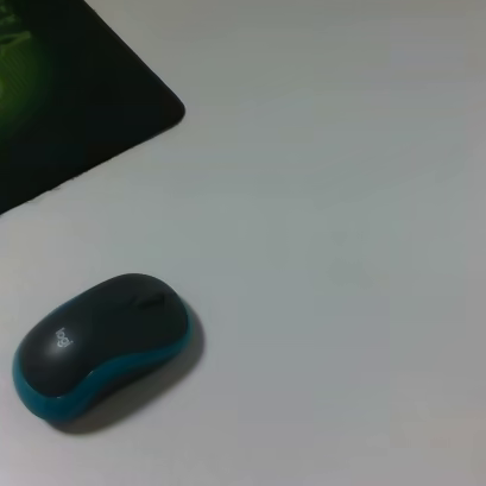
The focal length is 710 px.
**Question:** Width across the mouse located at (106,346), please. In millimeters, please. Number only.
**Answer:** 54

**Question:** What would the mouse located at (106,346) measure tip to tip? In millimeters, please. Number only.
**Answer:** 98

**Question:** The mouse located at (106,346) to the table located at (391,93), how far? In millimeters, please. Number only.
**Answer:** 278

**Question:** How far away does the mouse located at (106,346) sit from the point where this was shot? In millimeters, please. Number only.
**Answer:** 371

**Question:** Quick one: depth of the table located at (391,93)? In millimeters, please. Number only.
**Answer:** 518

